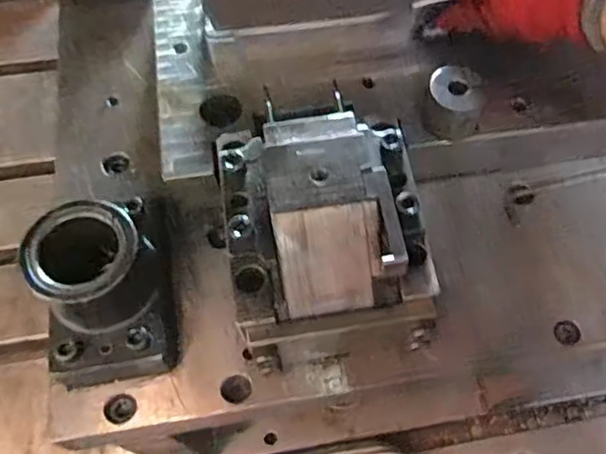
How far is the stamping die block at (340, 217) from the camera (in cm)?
38.4
